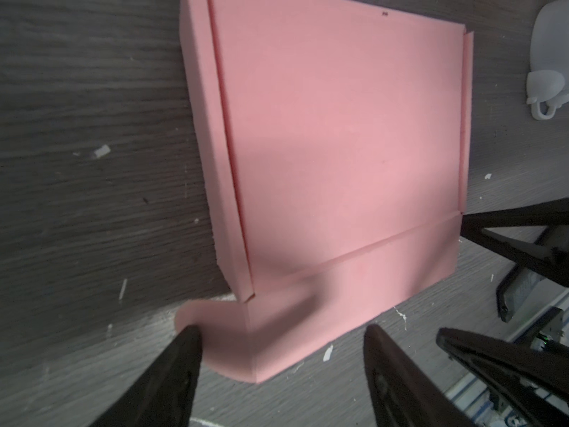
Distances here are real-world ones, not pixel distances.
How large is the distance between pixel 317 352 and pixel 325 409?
0.155 feet

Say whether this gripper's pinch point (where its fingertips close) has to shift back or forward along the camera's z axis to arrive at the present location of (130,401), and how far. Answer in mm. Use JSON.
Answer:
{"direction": "back", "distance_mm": 36}

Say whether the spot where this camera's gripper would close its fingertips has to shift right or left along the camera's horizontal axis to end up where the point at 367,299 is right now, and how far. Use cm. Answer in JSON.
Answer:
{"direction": "right", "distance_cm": 4.5}

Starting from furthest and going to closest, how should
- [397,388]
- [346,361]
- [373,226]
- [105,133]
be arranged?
[346,361] → [373,226] → [105,133] → [397,388]

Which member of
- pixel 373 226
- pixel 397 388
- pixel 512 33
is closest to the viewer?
pixel 397 388

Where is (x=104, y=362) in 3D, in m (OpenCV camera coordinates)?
(-0.082, 0.063, 0.110)

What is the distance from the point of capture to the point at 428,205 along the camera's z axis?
0.450ft

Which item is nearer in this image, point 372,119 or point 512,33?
point 372,119

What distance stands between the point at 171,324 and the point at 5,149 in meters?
0.094

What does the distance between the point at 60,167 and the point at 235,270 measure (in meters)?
0.079

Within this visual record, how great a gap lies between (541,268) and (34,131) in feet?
0.950

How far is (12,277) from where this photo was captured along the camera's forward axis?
9.0 centimetres

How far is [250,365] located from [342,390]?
0.127 m

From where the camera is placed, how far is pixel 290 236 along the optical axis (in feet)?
0.318

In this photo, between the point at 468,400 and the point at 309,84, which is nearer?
the point at 309,84

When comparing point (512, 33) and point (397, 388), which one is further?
point (512, 33)

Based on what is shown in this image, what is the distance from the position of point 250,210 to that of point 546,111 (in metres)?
0.393

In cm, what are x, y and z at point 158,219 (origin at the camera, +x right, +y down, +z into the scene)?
(-5.9, 0.2, 11.1)

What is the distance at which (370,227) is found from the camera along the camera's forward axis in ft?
0.387

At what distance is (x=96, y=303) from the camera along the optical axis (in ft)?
0.343

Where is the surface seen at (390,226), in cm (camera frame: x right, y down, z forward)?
(5.5, 0.6, 12.5)

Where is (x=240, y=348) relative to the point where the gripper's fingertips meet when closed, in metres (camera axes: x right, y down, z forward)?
(-0.015, 0.004, 0.002)

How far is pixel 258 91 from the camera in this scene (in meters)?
0.081

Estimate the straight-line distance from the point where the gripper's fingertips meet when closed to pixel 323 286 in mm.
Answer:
29

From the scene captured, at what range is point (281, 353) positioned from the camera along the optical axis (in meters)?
0.105

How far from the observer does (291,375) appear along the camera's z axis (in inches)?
6.43

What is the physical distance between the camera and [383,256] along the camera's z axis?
125 mm
